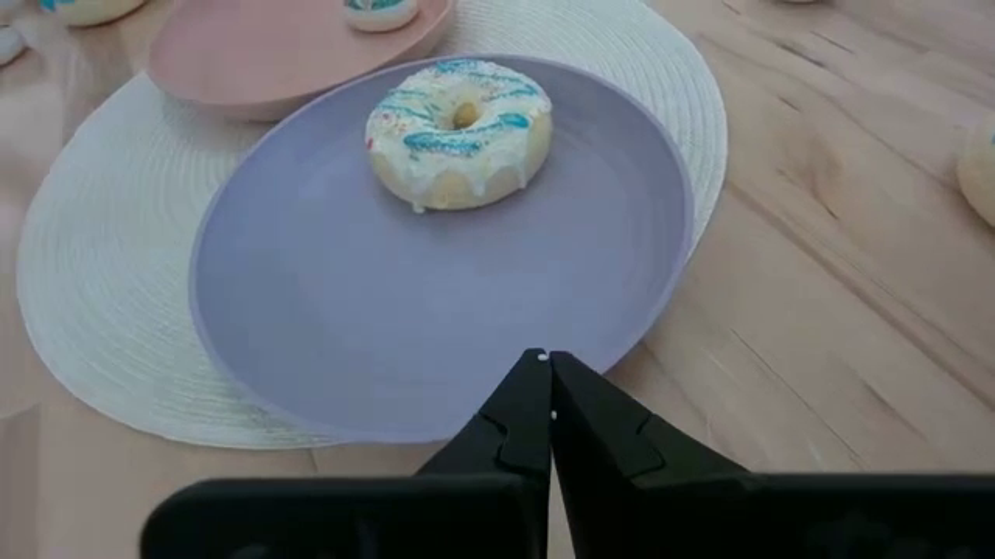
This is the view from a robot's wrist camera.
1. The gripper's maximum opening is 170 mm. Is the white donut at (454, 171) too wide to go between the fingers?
no
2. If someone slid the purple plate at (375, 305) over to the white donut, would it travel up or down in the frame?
up
